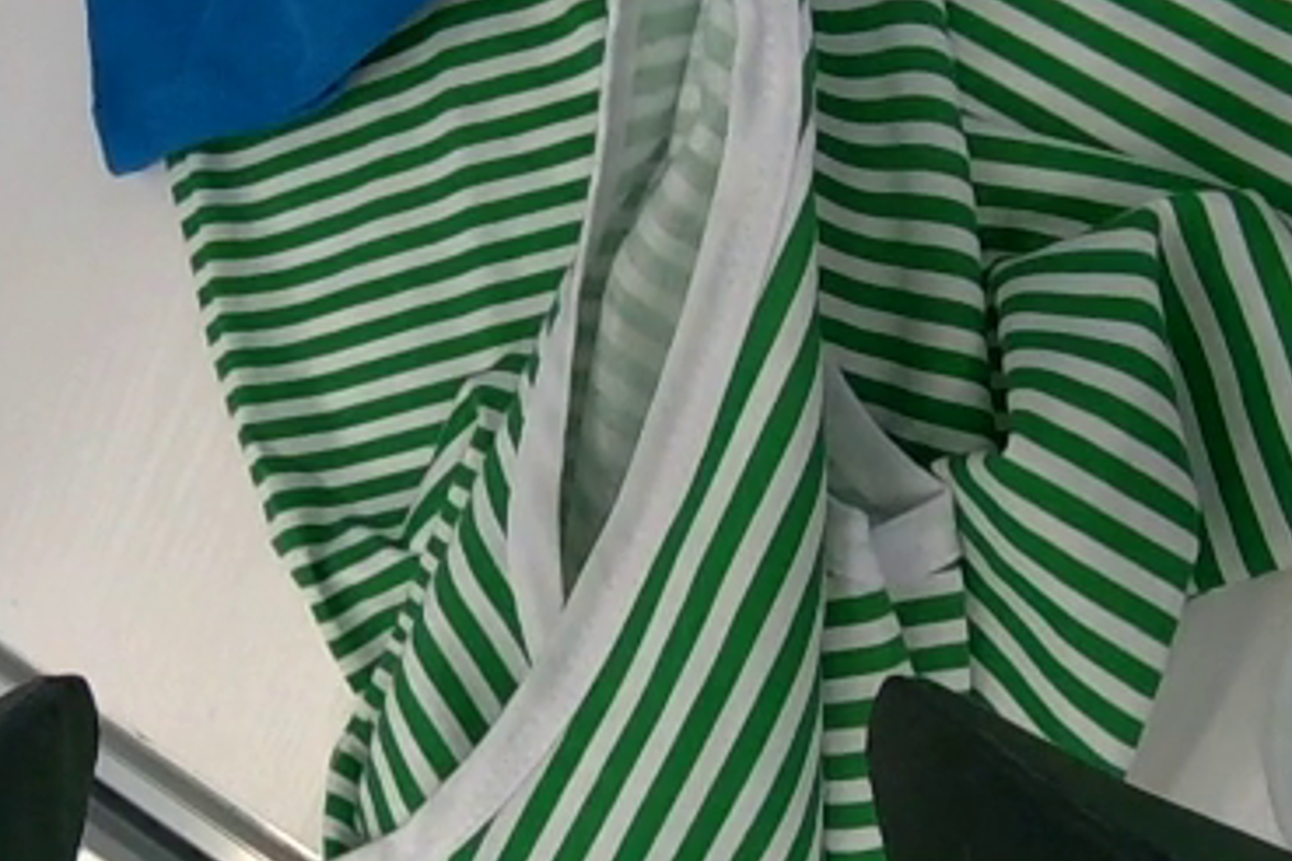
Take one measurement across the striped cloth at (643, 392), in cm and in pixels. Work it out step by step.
Actual size ≈ 24.3 cm
Opposite edges: (292, 129), (1126, 755)
Size in the image = √((1126 − 292)² + (755 − 129)²) = 1043 px
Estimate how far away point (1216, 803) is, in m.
0.282
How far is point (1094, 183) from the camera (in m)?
0.277
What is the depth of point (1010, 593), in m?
0.259
